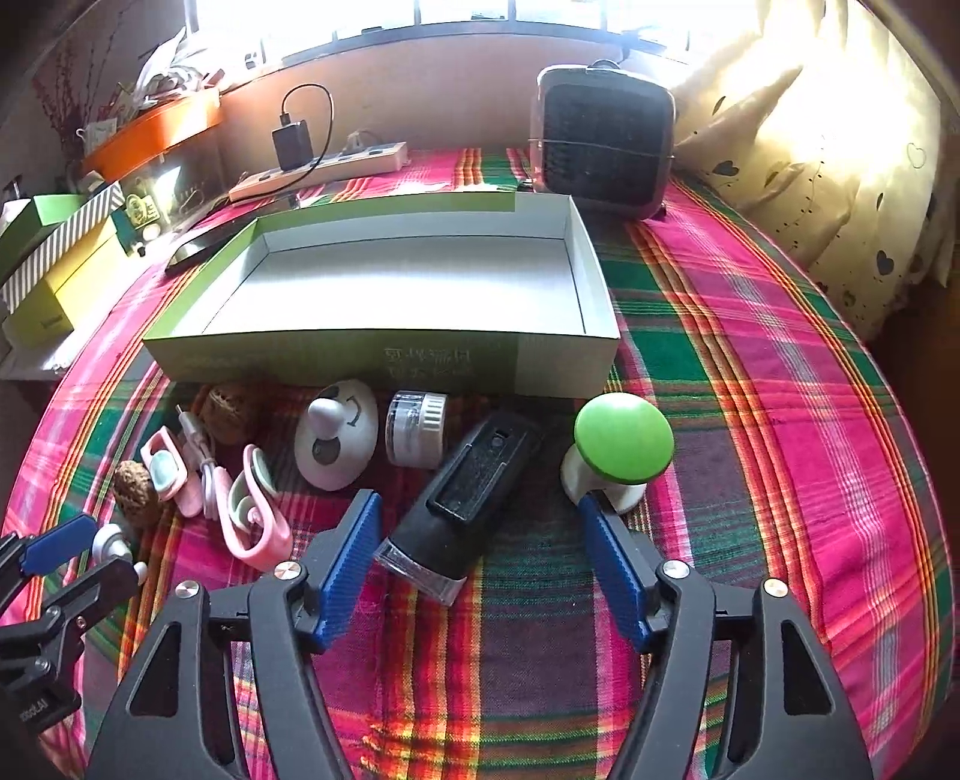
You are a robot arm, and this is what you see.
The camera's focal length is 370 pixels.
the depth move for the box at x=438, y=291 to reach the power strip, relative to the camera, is farther
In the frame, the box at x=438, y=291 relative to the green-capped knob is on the left.
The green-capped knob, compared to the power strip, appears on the right side in the image.
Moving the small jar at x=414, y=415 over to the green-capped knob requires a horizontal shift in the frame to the right.
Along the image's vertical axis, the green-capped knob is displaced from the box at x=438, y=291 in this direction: down.
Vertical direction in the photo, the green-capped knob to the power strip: up.
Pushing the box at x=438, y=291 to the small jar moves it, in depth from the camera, closer
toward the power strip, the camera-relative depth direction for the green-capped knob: farther
